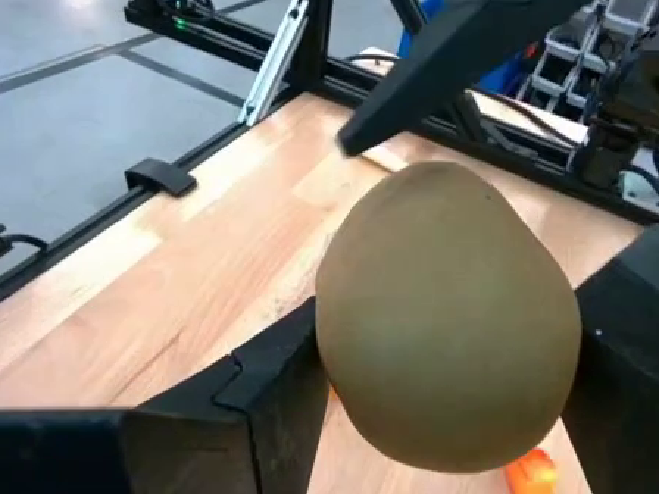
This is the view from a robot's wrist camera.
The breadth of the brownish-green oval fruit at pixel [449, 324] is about 1.7 inches.
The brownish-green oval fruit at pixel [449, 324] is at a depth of 2.7 inches.
